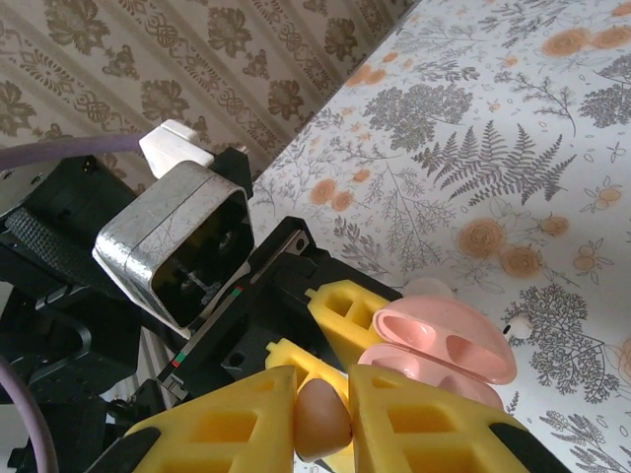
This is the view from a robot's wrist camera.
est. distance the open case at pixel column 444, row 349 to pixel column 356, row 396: 6 cm.
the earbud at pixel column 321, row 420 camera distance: 8 cm.
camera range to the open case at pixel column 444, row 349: 13 cm.
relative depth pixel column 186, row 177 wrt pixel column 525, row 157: -24 cm.
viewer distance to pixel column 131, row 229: 11 cm.
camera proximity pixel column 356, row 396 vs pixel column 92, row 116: Pixel column 356, row 396.
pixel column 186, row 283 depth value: 12 cm.
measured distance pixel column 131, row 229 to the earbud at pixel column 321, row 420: 7 cm.
